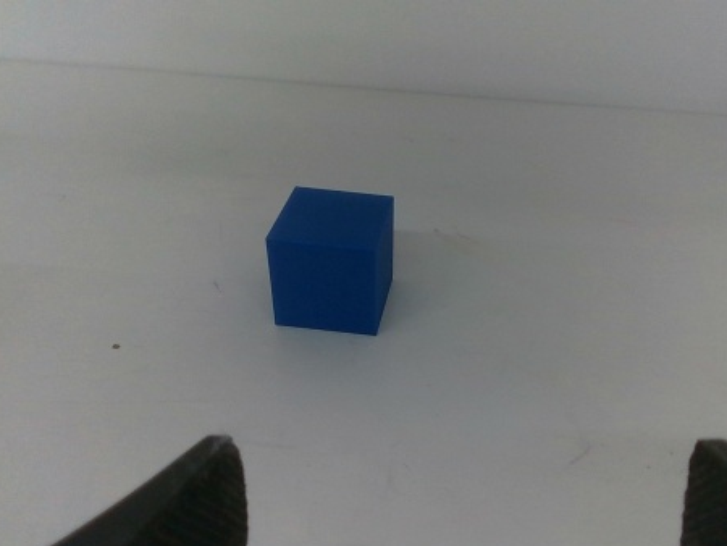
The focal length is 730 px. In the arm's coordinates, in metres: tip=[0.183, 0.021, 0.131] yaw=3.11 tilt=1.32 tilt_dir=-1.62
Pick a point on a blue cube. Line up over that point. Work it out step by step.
Blue cube: pixel (330, 260)
Spot straight below the gripper: below the picture
Gap right in the picture ~ -0.050 m
Gap up in the picture ~ 0.208 m
Picture right, in the arm's axes = (cos(yaw), sin(yaw)) = (cos(3.11), sin(3.11)) = (-1.000, 0.032)
Picture up, in the arm's axes = (-sin(yaw), cos(yaw)) = (-0.032, -1.000)
Move = gap right * picture right + gap up * picture up = -0.050 * (-1.000, 0.032) + 0.208 * (-0.032, -1.000) = (0.043, -0.210) m
New position = tip + move = (0.183, 0.021) + (0.043, -0.210) = (0.226, -0.189) m
Distance to move = sqrt(0.043**2 + (-0.210)**2) = 0.214 m
Lined up before the move (within 0.02 m)? 0.214 >= 0.02, so no
